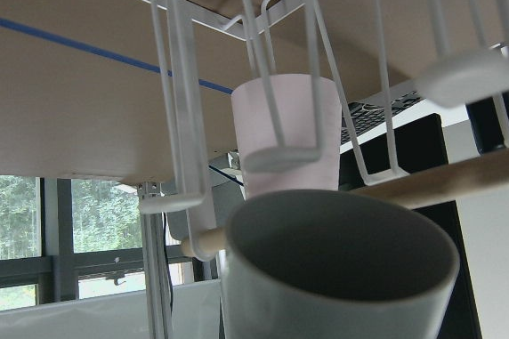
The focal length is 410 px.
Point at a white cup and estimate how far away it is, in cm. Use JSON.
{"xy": [339, 279], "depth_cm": 15.6}
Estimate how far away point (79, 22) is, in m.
0.297
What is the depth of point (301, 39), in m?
0.369
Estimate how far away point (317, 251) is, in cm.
15.2
